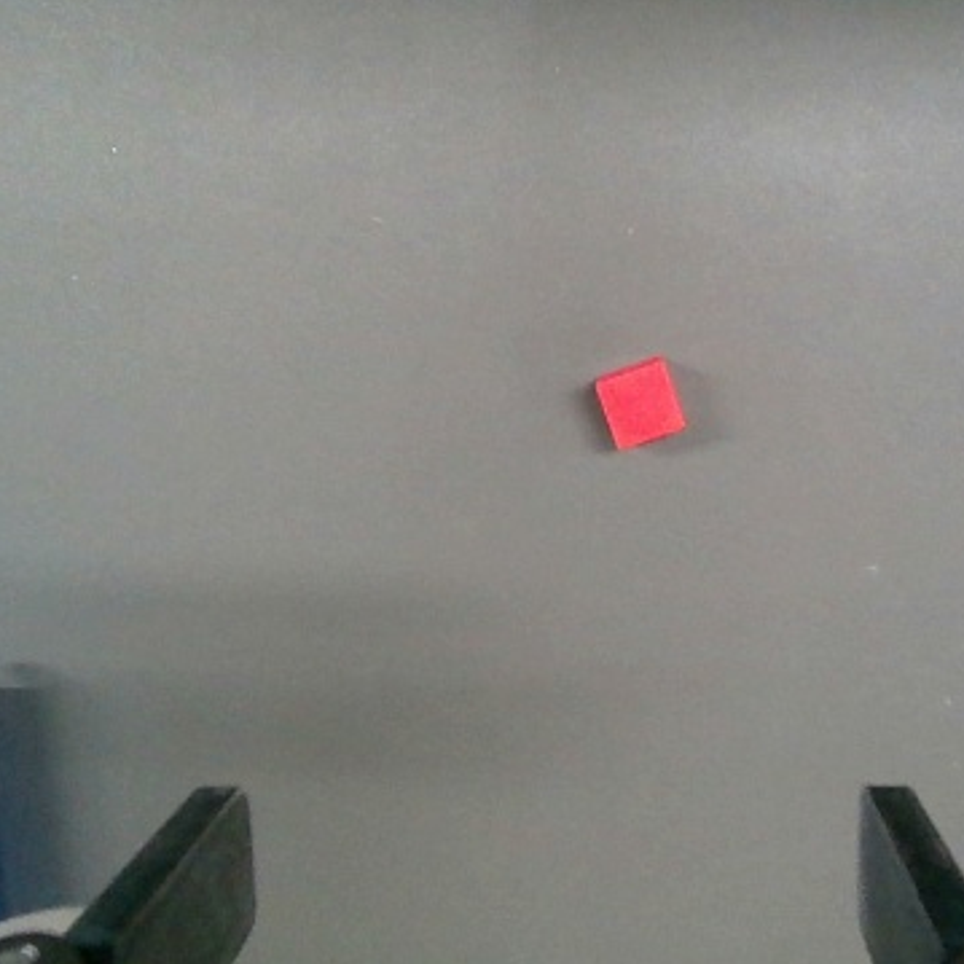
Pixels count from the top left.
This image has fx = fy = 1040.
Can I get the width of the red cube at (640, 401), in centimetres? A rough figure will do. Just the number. 4
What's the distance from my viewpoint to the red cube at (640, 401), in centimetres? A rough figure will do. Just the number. 53
